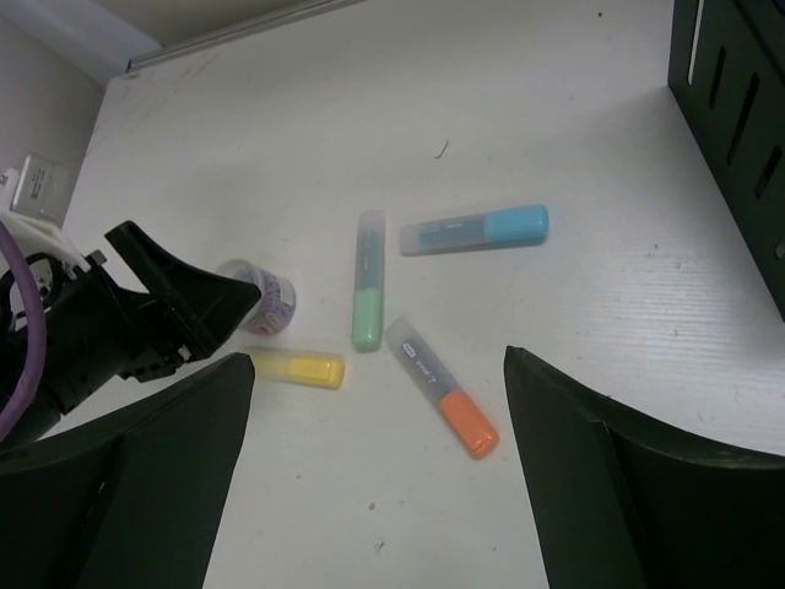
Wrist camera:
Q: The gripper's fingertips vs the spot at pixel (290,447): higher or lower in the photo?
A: higher
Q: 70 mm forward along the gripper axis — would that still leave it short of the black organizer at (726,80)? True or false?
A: true
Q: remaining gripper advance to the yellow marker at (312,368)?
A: 129 mm
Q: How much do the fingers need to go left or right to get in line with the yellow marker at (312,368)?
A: left 61 mm
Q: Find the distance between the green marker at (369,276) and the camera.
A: 397 mm
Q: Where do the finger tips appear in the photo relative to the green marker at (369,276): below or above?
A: below
